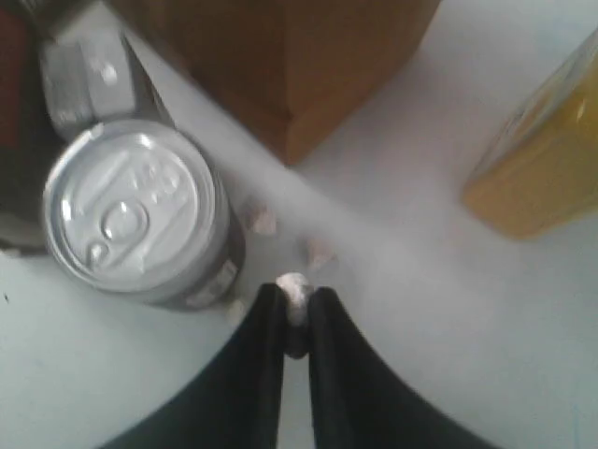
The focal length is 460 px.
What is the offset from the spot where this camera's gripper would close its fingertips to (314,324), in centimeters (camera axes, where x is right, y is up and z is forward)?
(0.4, 0.6, -2.2)

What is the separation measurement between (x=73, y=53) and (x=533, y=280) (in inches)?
12.16

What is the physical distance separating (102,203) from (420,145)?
8.94 inches

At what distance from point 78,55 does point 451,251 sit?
254 mm

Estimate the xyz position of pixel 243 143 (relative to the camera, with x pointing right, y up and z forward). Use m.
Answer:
(-0.040, 0.044, 0.338)

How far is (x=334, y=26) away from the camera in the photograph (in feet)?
0.713

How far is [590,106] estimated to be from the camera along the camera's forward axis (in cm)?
19.6

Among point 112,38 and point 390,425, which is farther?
point 112,38

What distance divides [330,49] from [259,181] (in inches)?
4.83

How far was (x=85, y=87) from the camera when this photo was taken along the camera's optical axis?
9.02 inches

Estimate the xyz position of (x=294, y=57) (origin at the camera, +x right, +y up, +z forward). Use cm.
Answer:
(-0.1, 6.8, 21.4)

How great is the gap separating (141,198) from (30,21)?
0.457ft

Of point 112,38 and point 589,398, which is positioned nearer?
point 112,38

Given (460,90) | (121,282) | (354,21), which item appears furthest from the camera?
(460,90)

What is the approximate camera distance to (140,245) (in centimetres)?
19.2

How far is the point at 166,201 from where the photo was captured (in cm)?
19.7

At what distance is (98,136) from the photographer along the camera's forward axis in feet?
0.656

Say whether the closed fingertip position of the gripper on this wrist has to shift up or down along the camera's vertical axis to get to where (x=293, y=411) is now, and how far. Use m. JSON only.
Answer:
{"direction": "down", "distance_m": 0.097}

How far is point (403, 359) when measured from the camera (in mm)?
297

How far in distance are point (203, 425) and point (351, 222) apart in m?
0.265

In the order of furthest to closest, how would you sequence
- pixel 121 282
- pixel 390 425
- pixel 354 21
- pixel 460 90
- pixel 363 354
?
pixel 460 90 → pixel 354 21 → pixel 121 282 → pixel 363 354 → pixel 390 425

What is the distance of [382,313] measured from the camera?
0.304 metres

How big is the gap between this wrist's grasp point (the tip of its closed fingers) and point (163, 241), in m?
0.093

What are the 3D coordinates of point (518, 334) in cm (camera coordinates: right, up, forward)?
(14.3, -8.5, 30.2)

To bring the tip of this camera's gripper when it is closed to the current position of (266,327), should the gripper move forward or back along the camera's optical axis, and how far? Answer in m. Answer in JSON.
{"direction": "back", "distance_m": 0.026}

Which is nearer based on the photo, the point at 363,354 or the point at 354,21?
the point at 363,354

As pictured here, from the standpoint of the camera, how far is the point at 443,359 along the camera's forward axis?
0.297 metres
